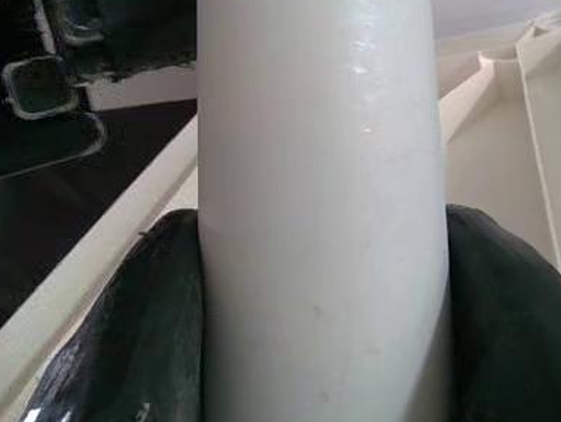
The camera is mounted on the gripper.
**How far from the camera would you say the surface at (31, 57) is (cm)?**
10.0 centimetres

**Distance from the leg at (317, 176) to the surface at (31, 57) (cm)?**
5.9 centimetres

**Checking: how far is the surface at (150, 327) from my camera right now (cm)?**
6.6 centimetres

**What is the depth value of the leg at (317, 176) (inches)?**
2.8 inches

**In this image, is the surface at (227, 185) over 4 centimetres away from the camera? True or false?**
True

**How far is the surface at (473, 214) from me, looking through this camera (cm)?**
8.4 centimetres

